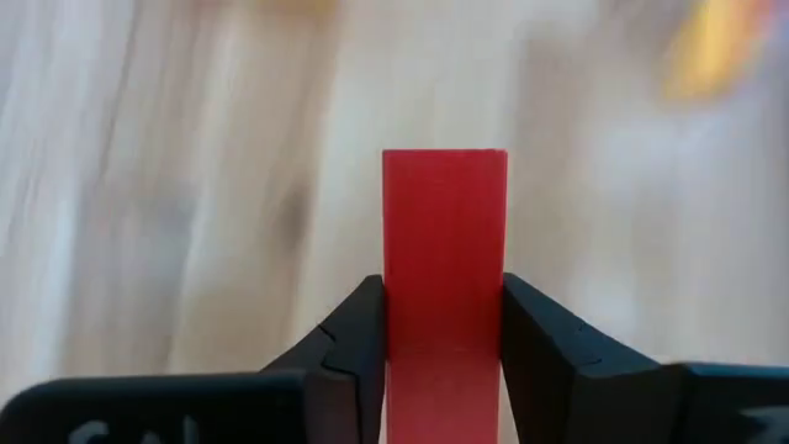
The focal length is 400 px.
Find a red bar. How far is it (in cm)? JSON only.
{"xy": [445, 185], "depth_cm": 8.8}
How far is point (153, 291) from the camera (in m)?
0.15
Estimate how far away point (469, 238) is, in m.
0.09
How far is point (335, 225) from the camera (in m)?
0.17
